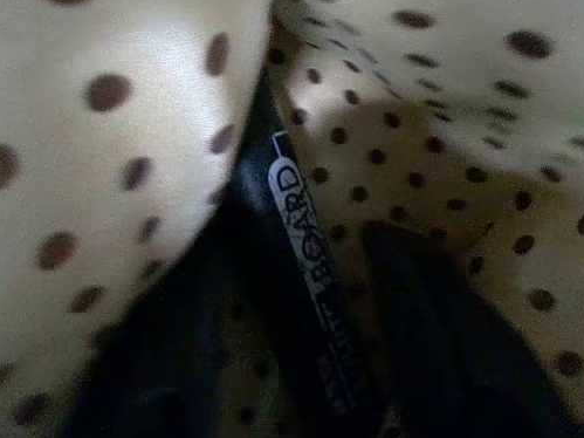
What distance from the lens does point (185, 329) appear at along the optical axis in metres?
0.067

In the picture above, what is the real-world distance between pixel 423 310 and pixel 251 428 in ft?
0.183

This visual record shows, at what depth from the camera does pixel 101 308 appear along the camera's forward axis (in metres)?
0.068

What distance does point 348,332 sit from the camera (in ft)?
0.310

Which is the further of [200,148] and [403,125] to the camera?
[403,125]

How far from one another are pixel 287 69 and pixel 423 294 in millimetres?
55

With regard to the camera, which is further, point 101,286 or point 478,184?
point 478,184

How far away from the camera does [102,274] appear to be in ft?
0.214

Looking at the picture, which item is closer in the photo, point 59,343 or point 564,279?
point 59,343

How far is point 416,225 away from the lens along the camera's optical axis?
0.364 feet

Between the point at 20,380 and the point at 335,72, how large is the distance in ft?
0.263

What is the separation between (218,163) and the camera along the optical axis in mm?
77

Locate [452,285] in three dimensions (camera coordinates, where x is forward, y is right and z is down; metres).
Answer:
(0.076, 0.026, 0.011)

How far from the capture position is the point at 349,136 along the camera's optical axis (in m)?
0.105

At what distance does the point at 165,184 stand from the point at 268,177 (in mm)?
24

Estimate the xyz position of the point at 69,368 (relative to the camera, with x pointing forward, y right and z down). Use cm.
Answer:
(6.8, -3.3, 2.2)

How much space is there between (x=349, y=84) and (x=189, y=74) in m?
0.049

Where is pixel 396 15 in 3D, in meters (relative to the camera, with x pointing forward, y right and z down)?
(0.064, 0.015, -0.029)

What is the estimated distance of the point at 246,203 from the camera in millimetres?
86

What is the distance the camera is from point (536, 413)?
0.062 meters
